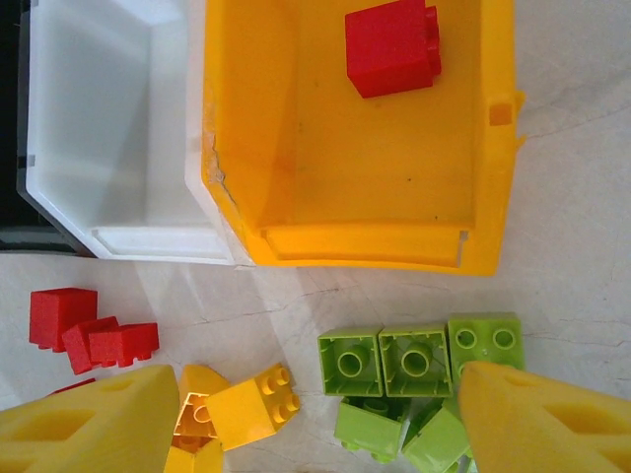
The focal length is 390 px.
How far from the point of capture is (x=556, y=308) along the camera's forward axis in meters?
0.184

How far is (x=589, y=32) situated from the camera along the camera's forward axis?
180mm

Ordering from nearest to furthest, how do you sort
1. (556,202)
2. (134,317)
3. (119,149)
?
(556,202) < (119,149) < (134,317)

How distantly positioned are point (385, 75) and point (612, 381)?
0.584 feet

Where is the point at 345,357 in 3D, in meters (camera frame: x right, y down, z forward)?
(0.018, 0.064, 0.206)

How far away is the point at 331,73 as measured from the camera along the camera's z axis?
22.4 cm

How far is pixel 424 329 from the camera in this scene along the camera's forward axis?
0.627 ft

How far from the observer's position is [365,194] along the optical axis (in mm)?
217

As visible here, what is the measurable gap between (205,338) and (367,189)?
148mm

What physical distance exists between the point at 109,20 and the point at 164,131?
75 millimetres

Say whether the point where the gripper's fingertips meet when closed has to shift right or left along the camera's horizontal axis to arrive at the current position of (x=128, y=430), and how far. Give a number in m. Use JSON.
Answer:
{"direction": "left", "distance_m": 0.035}

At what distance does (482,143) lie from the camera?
132mm

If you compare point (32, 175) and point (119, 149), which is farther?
point (119, 149)

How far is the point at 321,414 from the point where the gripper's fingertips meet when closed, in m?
0.155

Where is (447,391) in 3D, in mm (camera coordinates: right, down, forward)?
(65, 73, 183)

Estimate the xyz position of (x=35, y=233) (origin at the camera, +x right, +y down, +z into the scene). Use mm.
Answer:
(-192, -3, 267)

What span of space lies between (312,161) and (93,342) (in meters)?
0.192

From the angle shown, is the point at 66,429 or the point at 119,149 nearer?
the point at 66,429

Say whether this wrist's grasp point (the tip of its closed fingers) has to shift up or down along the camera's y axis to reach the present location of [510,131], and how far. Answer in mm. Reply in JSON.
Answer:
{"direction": "up", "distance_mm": 69}

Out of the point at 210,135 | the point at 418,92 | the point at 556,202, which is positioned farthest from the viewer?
the point at 418,92

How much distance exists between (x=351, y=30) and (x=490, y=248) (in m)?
0.122

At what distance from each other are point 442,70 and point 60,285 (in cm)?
32.8

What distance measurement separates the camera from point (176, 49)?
27.1cm

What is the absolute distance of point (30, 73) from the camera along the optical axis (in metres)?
0.214

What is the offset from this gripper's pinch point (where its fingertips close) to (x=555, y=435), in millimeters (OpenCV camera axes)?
(36, -5, -33)

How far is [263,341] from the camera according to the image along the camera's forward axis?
24.6cm

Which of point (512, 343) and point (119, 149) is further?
point (119, 149)
